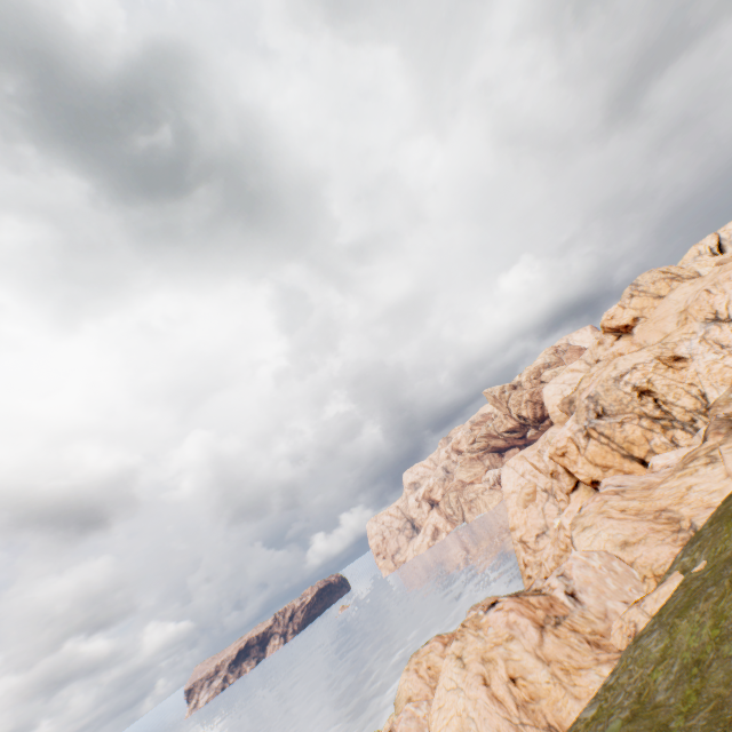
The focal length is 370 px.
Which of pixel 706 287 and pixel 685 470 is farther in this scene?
pixel 706 287

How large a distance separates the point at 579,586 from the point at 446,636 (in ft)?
95.6

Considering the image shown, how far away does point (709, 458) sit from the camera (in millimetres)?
30969

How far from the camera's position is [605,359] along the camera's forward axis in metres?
66.0

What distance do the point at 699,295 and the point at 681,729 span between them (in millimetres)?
55123

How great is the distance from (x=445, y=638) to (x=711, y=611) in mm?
39498

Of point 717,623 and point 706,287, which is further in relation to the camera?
point 706,287

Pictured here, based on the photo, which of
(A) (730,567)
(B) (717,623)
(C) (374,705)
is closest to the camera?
(B) (717,623)

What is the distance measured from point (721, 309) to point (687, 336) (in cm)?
479

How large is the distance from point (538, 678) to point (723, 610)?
10320 mm

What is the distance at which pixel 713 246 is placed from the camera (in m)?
69.3

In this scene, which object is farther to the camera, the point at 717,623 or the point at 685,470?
the point at 685,470

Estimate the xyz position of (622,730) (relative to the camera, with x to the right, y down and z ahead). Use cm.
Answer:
(981, 1392, 1398)

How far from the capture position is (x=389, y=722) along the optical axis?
49.1 m

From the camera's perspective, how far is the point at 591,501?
117 ft

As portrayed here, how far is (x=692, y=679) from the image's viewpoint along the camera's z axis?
1331 centimetres

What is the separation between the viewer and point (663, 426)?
46.8 m

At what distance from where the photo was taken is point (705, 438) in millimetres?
33500

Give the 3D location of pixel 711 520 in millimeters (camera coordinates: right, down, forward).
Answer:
(22688, 10163, 24000)

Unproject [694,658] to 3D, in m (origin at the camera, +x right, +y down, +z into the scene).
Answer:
(12.64, 11.23, 14.07)

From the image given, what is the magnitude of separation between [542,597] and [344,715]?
68616mm

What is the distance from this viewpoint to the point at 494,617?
79.4 ft

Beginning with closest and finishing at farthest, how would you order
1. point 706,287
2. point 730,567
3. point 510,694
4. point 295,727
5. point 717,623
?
point 717,623
point 730,567
point 510,694
point 706,287
point 295,727
